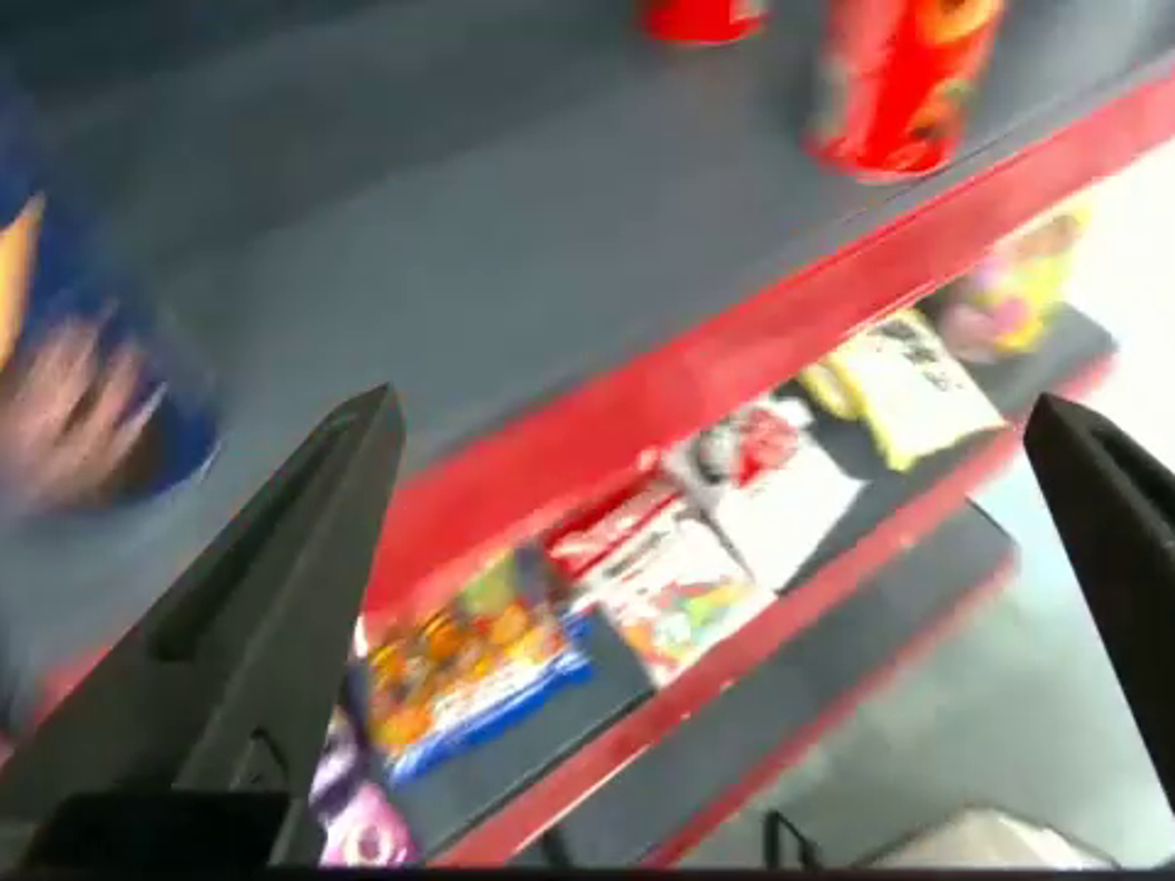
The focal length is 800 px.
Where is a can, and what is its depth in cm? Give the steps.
Position in the image: (902, 62)
Endpoints: (820, 65), (970, 99)
Size in pixels = √((970 - 820)² + (99 - 65)²) = 154 px
Physical size ≈ 6.5 cm
Depth = focal length × physical size / size in pixels = 800 × 6.5 / 154 = 33.8 cm
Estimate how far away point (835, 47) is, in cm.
33.6
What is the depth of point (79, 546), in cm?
23.9
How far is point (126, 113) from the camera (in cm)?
37.3
